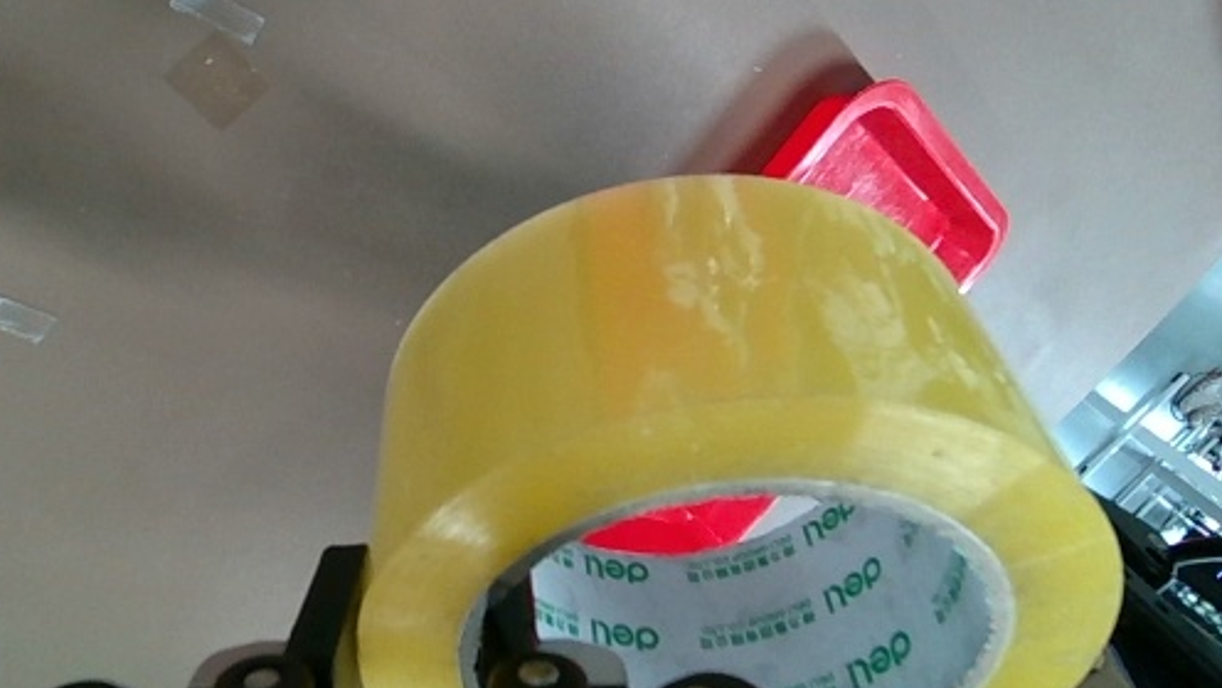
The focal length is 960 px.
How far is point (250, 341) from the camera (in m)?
0.395
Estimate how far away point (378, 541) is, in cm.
12.5
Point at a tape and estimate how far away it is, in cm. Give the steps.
Location: (688, 339)
Opposite edges: (381, 478), (1076, 482)
Span in the image = sqrt((1076 - 381)**2 + (482 - 478)**2) = 695 px
True span ~ 8.6 cm
Depth = focal length * true span / span in the image = 960 * 8.6 / 695 = 11.9 cm
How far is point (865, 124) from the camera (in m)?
0.517
